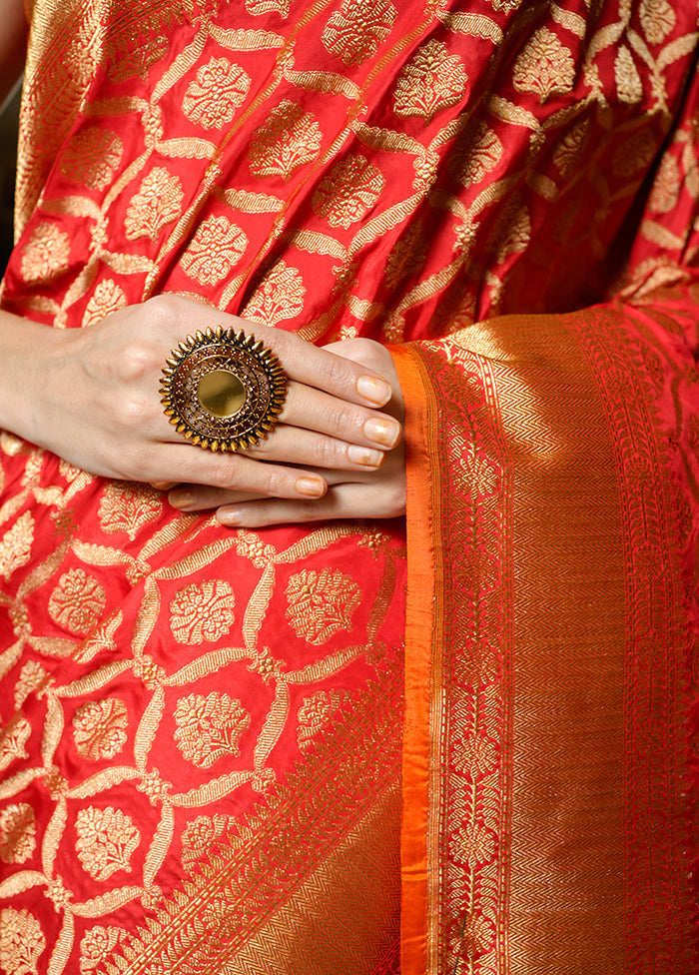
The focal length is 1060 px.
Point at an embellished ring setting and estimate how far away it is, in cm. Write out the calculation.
Position in the image: (223, 390)
Edge pixels: (166, 360), (277, 418)
Span in pixels = √((277 - 166)² + (418 - 360)²) = 125 px
True span ≈ 5.0 cm
Distance from the camera = focal length · true span / span in pixels = 1060 · 5.0 / 125 = 42.4 cm
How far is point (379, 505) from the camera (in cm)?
45.2
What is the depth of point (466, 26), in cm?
45.9
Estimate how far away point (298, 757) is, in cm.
43.5
